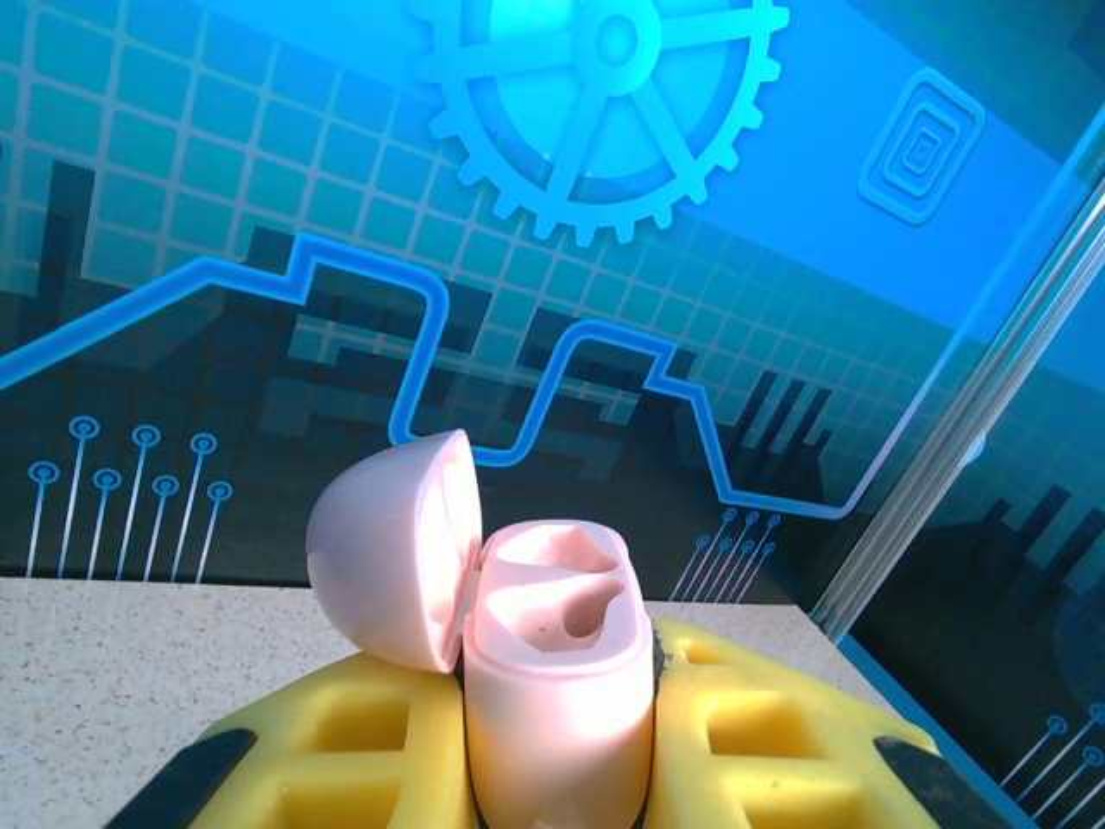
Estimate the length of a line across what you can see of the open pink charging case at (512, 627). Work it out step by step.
True span: about 4.6 cm
Edge pixels: (378, 454), (644, 796)
Span in the image = sqrt((644 - 378)^2 + (796 - 454)^2) = 433 px
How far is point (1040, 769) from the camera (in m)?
0.70
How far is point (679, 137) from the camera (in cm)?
52.1
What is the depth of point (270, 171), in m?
0.42
